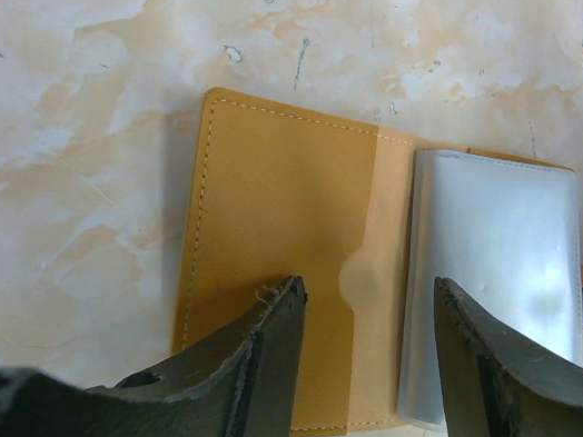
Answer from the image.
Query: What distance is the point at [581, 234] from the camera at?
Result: 8.0 inches
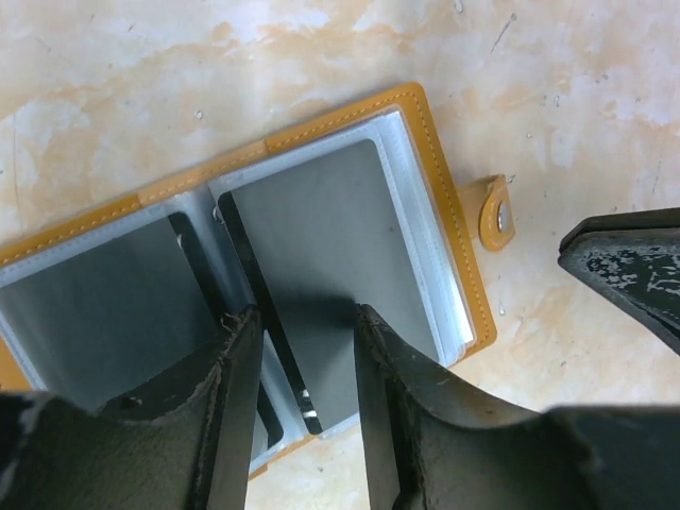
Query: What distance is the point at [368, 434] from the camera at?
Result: 4.3 inches
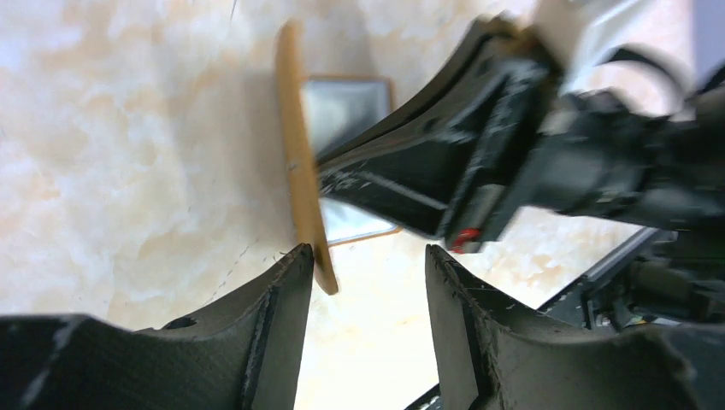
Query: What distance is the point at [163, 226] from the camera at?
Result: 7.3 inches
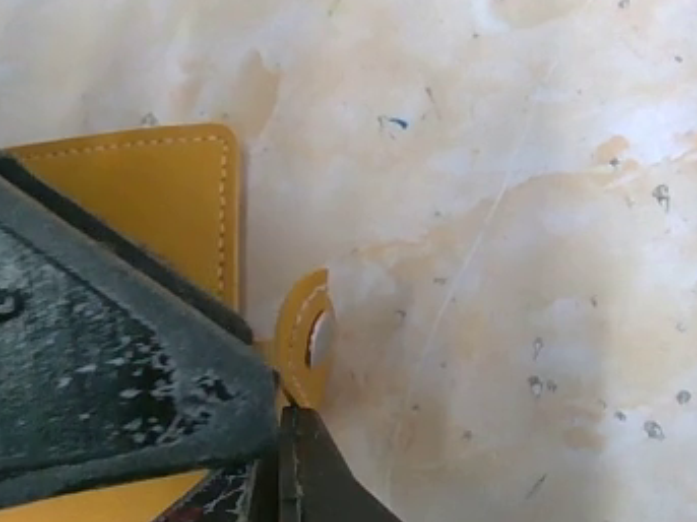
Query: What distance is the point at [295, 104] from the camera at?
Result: 7.6 inches
